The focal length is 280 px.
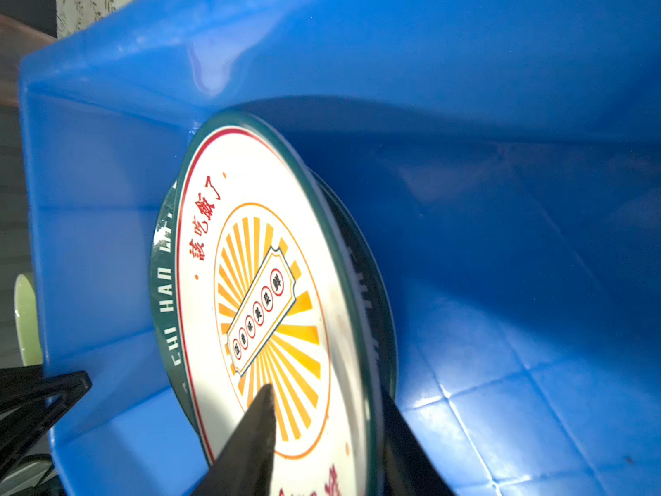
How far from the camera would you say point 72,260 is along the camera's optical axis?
189mm

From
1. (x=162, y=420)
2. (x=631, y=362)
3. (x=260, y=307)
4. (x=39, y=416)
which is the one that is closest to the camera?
(x=631, y=362)

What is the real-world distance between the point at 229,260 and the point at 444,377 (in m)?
0.13

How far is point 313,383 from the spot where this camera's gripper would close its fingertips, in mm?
26

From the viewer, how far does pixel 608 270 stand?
0.314 ft

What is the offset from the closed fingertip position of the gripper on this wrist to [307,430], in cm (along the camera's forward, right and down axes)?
(2.9, -0.7, 2.7)

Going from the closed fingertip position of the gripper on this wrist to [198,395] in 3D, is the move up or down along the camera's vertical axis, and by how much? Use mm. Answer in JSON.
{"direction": "down", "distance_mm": 48}

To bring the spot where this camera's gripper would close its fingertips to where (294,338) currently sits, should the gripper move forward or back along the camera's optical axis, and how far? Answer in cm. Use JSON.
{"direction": "forward", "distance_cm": 3.2}

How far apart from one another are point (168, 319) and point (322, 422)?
15.9cm

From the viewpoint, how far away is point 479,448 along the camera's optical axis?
0.13m

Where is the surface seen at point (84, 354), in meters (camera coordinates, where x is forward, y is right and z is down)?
(0.200, -0.181, 0.073)

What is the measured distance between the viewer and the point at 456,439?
131mm

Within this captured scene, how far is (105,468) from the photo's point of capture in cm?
18.5

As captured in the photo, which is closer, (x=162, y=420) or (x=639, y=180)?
(x=639, y=180)

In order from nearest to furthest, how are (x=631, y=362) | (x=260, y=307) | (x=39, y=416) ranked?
(x=631, y=362)
(x=260, y=307)
(x=39, y=416)

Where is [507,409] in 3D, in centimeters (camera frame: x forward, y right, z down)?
(11.8, 7.3, 6.2)

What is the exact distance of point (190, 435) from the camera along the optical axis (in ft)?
0.70

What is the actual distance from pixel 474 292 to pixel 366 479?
0.264 ft

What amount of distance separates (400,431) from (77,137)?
0.784 ft

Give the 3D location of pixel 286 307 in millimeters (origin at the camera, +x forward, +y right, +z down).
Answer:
(130, -21, 26)

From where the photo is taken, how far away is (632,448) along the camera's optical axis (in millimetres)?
98

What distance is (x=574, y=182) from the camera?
97 mm

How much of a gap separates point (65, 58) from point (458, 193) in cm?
19.2

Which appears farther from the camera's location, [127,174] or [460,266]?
[127,174]

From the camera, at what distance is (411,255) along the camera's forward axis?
5.23 inches

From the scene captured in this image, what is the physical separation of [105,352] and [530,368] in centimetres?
27.1

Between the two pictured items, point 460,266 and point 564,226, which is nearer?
point 564,226
